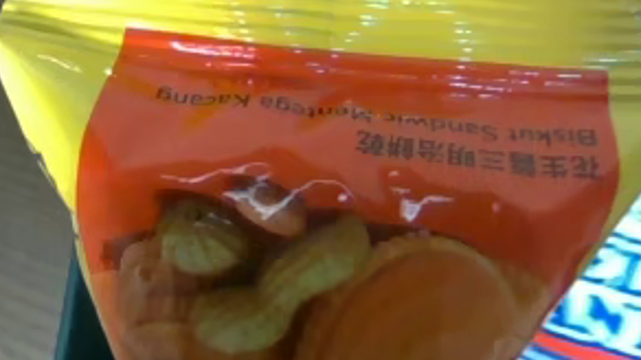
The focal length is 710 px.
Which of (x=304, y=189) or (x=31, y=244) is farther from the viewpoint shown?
(x=31, y=244)

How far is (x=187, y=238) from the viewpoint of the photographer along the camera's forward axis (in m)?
0.068

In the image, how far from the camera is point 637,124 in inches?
2.95

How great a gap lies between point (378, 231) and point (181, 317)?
0.020 metres

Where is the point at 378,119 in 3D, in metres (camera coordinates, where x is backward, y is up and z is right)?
(-0.073, 0.006, 0.006)

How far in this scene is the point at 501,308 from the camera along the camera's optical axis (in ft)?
0.226

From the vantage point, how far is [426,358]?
0.067 metres

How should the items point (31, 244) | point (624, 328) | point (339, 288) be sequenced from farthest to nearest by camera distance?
point (31, 244) > point (624, 328) > point (339, 288)

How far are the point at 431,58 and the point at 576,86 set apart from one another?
1.5 cm

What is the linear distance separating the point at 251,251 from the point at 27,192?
19.5cm

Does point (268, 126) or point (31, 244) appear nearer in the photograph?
point (268, 126)

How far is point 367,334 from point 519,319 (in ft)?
0.050

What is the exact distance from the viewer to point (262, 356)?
0.065 m

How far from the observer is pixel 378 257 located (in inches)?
2.64

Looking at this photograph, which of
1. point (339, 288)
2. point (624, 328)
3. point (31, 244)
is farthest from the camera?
point (31, 244)

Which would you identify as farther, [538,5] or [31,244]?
[31,244]

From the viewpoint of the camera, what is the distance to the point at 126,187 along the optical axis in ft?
0.229

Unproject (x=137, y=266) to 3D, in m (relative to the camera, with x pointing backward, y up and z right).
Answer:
(-0.069, -0.008, -0.018)

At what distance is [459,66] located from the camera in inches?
3.06

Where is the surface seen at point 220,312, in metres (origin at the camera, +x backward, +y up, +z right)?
(-0.066, -0.012, -0.009)

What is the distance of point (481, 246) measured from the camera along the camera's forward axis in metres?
0.069

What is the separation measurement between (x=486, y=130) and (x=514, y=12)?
0.055 feet
